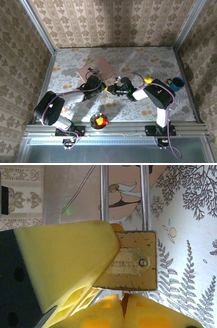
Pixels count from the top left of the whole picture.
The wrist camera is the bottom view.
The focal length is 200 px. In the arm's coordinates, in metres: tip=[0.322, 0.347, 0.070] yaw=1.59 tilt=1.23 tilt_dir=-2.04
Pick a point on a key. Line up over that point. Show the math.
Key: at (126, 294)
Going straight down, the gripper lands at: (124, 305)
Error right in the image ≈ 0.006 m
Error up in the image ≈ 0.007 m
Image right, in the arm's axes = (cos(yaw), sin(yaw)) = (cos(1.59), sin(1.59)) = (-0.019, 1.000)
Image up, in the arm's axes = (-sin(yaw), cos(yaw)) = (-1.000, -0.019)
Move = error right × image right + error up × image up = 0.006 × (-0.019, 1.000) + 0.007 × (-1.000, -0.019) = (-0.007, 0.006) m
Target = tip + move = (0.322, 0.347) + (-0.007, 0.006) = (0.315, 0.353) m
Length of the move = √((-0.007)² + 0.006²) = 0.009 m
Lined up before moving (within 0.02 m)? 0.009 < 0.02, so yes
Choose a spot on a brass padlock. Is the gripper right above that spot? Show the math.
Brass padlock: at (130, 261)
Going straight down, the gripper lands at: (124, 305)
Error right in the image ≈ 0.012 m
Error up in the image ≈ 0.022 m
Image right, in the arm's axes = (cos(yaw), sin(yaw)) = (cos(1.59), sin(1.59)) = (-0.019, 1.000)
Image up, in the arm's axes = (-sin(yaw), cos(yaw)) = (-1.000, -0.019)
Move = error right × image right + error up × image up = 0.012 × (-0.019, 1.000) + 0.022 × (-1.000, -0.019) = (-0.022, 0.012) m
Target = tip + move = (0.322, 0.347) + (-0.022, 0.012) = (0.300, 0.359) m
Length of the move = √((-0.022)² + 0.012²) = 0.025 m
Lined up (within 0.02 m)? 0.025 ≥ 0.02, so no
